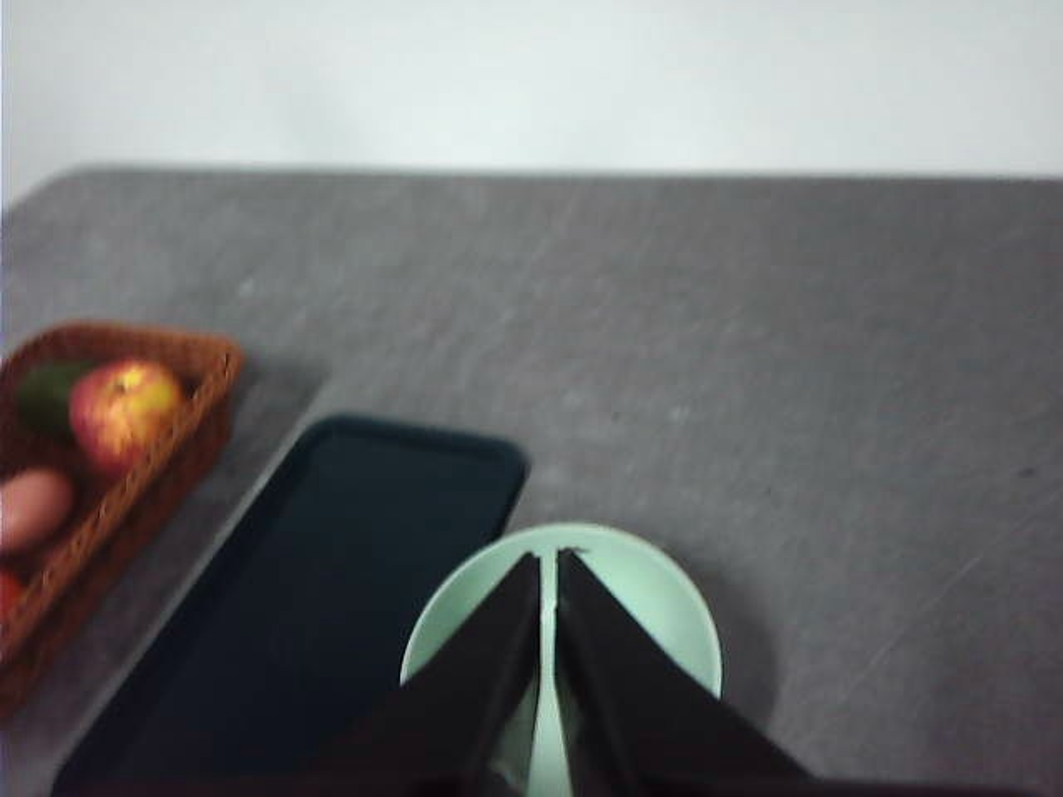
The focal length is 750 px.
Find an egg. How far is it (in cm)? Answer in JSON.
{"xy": [35, 497], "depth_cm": 46.4}
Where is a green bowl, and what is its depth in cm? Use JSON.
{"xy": [648, 581], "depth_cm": 35.4}
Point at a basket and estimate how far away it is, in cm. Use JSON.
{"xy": [117, 515], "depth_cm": 42.5}
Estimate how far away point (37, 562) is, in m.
0.475
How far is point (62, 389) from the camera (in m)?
0.500
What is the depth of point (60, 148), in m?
0.913
